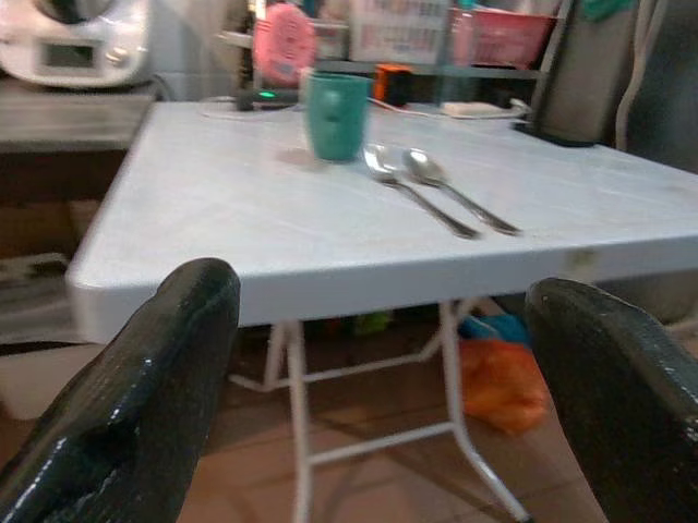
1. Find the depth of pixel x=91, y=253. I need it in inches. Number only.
12
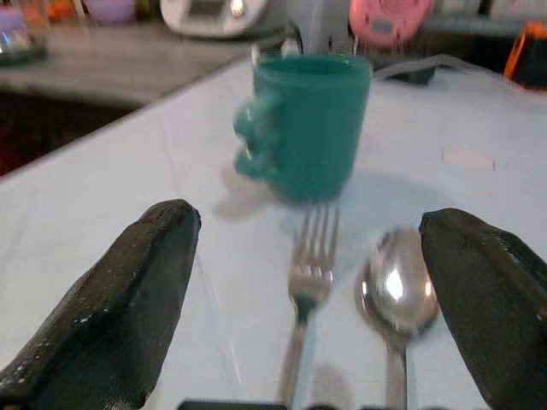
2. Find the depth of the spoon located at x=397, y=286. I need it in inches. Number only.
7
